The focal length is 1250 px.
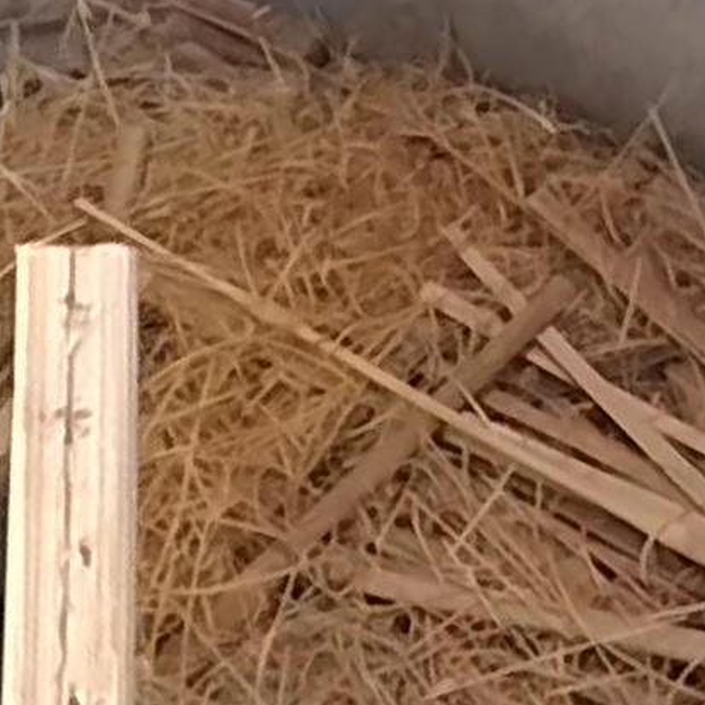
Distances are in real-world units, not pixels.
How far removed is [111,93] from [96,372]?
1.007m

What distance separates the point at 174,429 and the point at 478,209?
397 mm

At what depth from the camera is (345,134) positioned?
1.276 meters

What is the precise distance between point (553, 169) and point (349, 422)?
373 mm

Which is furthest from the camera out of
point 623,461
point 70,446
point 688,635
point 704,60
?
point 704,60

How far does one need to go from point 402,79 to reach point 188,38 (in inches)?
9.88

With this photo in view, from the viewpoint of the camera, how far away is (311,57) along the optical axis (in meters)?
1.385

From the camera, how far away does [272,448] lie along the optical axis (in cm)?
101.6

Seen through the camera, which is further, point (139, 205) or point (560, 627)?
point (139, 205)

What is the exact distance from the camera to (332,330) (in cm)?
108.6

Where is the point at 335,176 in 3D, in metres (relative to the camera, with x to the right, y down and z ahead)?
(-0.017, -0.176, 1.241)

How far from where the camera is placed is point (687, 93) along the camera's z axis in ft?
4.020

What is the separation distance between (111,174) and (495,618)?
1.859ft

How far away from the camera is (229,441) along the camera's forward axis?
1.009m

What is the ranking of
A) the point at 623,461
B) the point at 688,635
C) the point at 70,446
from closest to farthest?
the point at 70,446 < the point at 688,635 < the point at 623,461

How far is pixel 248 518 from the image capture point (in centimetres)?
96.9

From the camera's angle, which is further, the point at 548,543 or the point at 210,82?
the point at 210,82

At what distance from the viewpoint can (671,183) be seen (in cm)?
125.4

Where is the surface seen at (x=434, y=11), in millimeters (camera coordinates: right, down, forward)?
(87, -363, 1306)

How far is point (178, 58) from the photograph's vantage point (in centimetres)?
131.9

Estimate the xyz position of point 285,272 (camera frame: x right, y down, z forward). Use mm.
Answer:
(-60, -72, 1119)

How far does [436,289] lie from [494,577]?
27.8cm

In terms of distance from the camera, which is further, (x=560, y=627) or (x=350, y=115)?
(x=350, y=115)
